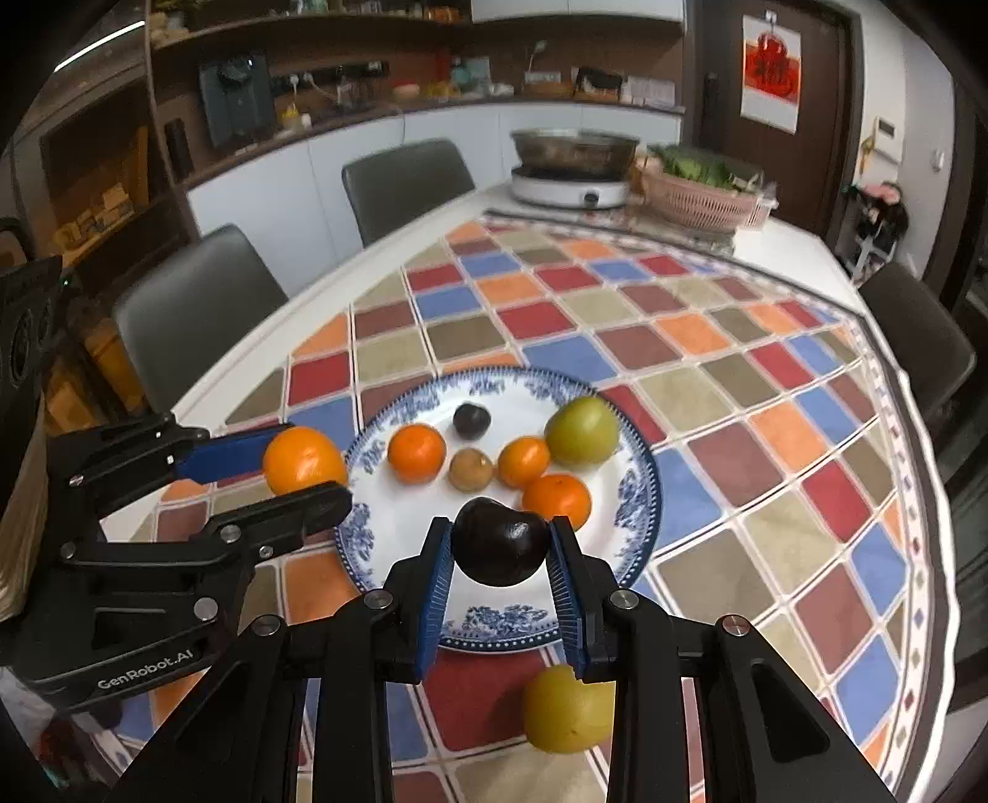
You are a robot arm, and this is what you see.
To fit around the green fruit at (581, 433), the fingers should spread 4.7 cm.
The distance between the camera and the dark small fruit at (499, 545) comes out to 10.5 cm.
Of the pair the blue-and-white plate and the yellow fruit at (567, 714), the one farther out is the blue-and-white plate.
The estimated width of the dark small fruit at (499, 545) is 2.9 cm.
